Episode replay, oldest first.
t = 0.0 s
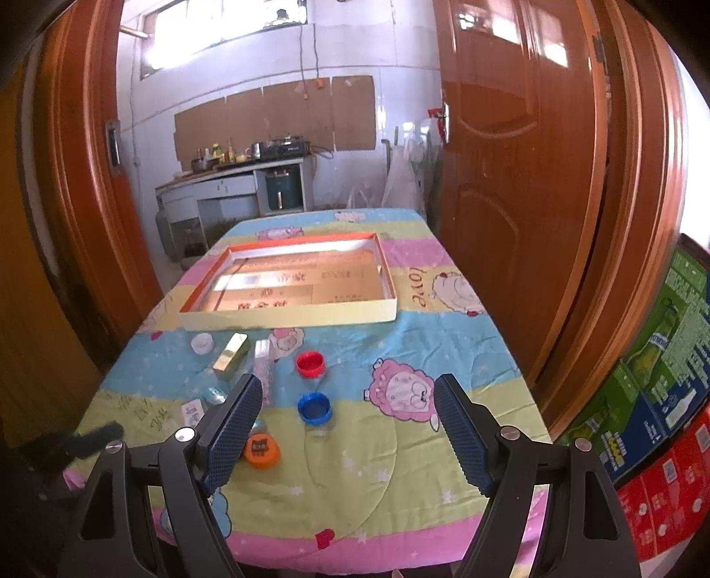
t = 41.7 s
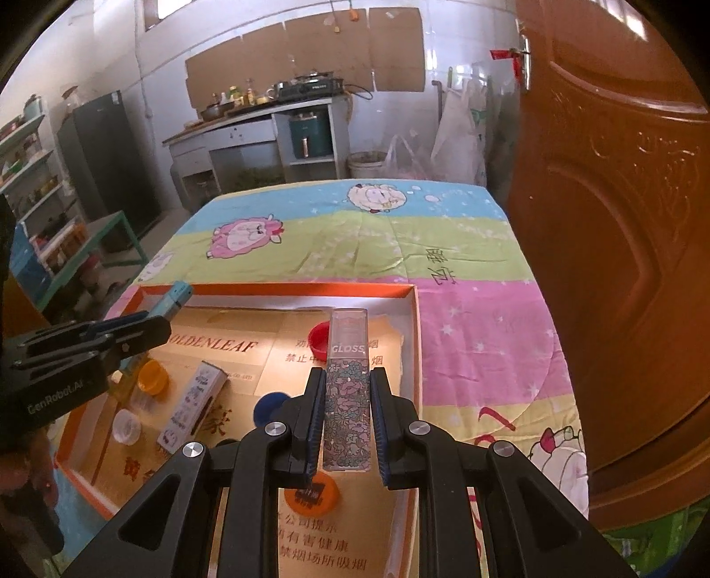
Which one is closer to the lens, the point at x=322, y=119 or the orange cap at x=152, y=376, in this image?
Looks like the orange cap at x=152, y=376.
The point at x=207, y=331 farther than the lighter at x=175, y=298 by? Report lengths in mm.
The point at x=207, y=331 is farther by 70 millimetres.
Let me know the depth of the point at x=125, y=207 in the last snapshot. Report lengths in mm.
It's 1743 millimetres away.
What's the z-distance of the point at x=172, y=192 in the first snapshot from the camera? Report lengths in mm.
Its depth is about 1632 millimetres.
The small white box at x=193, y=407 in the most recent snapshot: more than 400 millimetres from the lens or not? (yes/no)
no
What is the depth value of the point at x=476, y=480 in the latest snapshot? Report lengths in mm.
62 millimetres from the camera.
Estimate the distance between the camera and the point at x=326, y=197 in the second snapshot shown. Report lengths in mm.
403 millimetres from the camera.
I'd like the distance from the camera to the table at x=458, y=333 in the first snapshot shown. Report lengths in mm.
That's 318 millimetres.
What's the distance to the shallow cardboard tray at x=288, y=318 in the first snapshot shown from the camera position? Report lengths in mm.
Somewhere near 336 millimetres.
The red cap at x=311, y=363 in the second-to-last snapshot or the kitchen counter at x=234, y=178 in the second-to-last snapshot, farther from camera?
Looks like the kitchen counter.
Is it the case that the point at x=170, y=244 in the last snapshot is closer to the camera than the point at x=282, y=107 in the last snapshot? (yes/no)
yes
